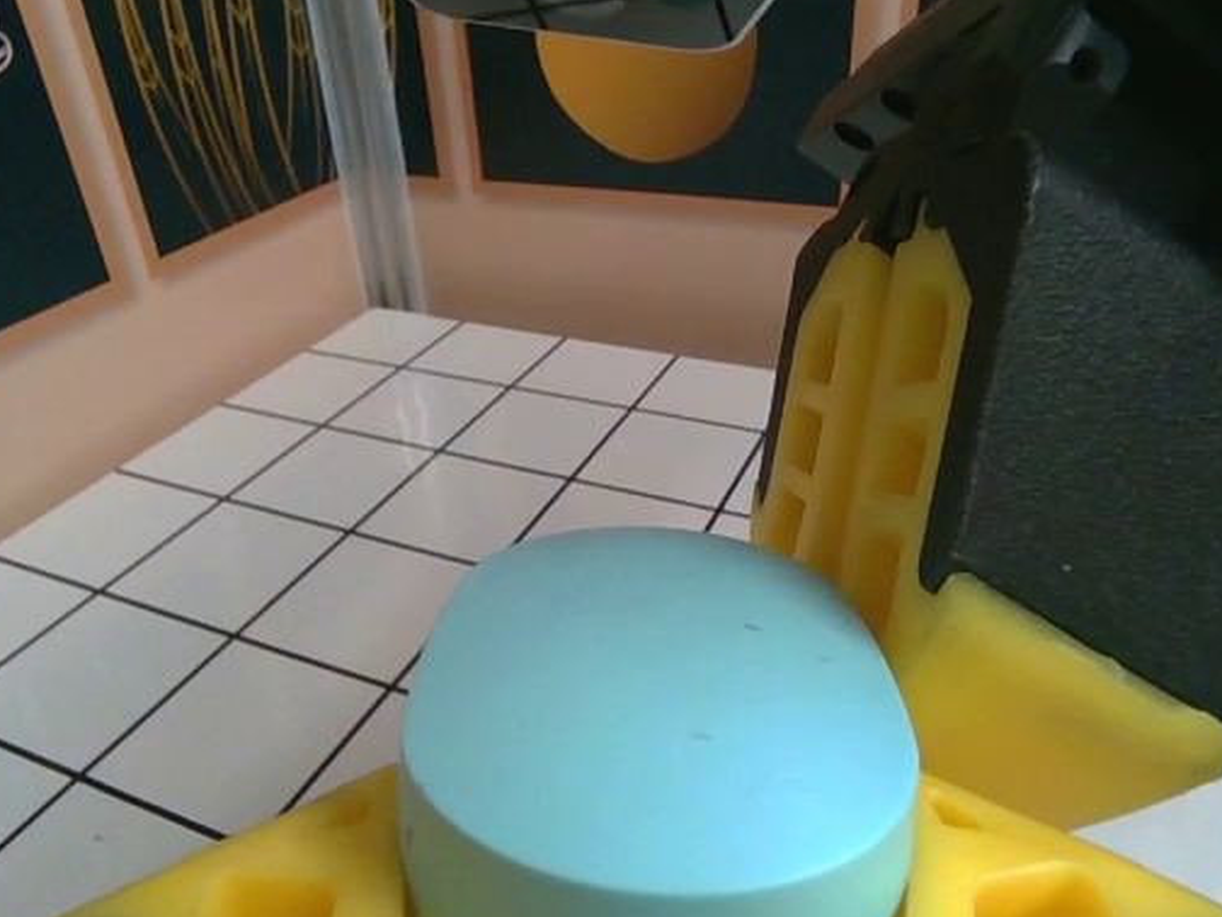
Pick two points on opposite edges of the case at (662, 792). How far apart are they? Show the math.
Physical size ≈ 3.5 cm
Endpoints: (398, 792), (915, 792)
Size in the image = 915 − 398 = 517 px
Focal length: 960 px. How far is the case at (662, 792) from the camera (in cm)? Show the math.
Depth = focal length × physical size / size in the image = 960 × 3.5 / 517 = 6.5 cm
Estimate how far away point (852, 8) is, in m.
0.653
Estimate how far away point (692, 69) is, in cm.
71.5
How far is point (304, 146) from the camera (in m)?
0.790
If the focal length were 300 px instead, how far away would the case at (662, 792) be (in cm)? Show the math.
Depth = focal length × physical size / size in the image = 300 × 3.5 / 517 = 2.0 cm
